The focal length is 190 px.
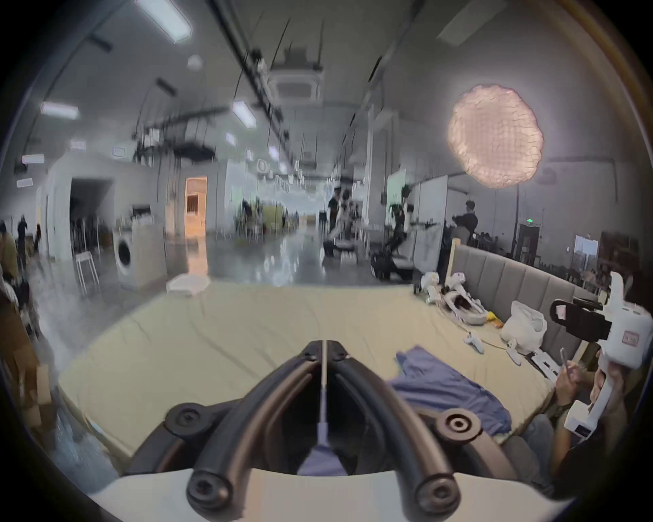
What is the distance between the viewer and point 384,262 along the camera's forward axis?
2861mm

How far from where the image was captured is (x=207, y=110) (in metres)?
3.303

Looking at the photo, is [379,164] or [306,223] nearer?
[379,164]

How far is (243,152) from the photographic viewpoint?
6.168 metres

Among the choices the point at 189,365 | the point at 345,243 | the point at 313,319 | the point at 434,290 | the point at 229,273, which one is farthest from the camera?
the point at 345,243

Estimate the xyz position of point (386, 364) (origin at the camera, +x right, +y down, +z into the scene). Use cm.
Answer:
(20.2, 34.7, 57.5)

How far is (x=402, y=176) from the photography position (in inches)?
143.48

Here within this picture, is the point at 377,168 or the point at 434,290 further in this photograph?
the point at 377,168

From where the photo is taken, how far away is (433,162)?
6.074 metres

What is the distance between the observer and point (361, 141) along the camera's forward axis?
656.6 cm

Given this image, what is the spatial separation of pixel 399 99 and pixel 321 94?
364.0cm

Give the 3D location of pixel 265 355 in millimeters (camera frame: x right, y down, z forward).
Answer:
(-205, 314, 572)

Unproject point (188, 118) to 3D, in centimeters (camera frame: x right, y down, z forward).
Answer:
(-372.7, -387.1, 334.5)

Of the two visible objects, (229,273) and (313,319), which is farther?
(229,273)

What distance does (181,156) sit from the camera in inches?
192.62

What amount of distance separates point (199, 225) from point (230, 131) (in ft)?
12.530

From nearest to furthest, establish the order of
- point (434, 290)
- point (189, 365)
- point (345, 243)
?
point (189, 365) < point (434, 290) < point (345, 243)

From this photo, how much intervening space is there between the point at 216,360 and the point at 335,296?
29.52 inches

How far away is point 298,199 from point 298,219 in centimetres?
75.5

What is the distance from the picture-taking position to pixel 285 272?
3162mm

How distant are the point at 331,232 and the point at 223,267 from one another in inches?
95.89

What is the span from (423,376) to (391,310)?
488mm

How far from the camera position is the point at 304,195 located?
7092 millimetres
